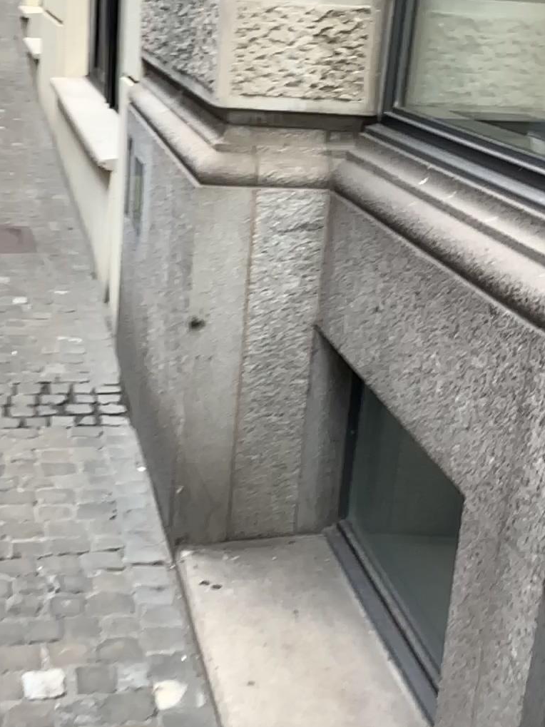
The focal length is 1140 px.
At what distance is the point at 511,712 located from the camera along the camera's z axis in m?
1.77

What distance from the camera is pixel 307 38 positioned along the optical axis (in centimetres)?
260

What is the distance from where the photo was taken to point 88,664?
2449 millimetres

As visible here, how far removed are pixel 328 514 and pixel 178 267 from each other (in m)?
0.76

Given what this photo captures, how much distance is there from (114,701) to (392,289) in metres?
1.00

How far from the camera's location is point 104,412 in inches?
156

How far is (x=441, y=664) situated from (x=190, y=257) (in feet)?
4.25

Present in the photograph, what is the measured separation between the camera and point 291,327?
9.19ft

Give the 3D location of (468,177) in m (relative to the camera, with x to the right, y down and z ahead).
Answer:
(0.35, -0.34, 2.05)

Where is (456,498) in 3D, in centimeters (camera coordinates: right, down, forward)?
(39, 28, 242)

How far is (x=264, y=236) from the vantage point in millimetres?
2701

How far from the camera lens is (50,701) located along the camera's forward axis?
7.57ft

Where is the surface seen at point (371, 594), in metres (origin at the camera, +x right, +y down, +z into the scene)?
(0.22, 0.52, 2.61)

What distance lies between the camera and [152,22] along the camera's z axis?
3.60 meters

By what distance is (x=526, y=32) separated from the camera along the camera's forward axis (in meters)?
2.78
